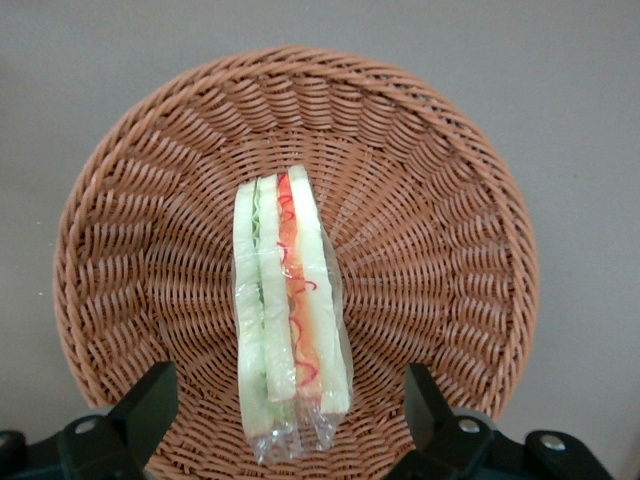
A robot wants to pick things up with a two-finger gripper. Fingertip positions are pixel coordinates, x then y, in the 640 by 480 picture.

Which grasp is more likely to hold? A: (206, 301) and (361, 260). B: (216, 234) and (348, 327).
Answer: A

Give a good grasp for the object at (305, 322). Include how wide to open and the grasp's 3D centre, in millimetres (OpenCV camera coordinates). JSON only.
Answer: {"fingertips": [[217, 312], [357, 282]], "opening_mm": 72, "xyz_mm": [-18, 26, 194]}

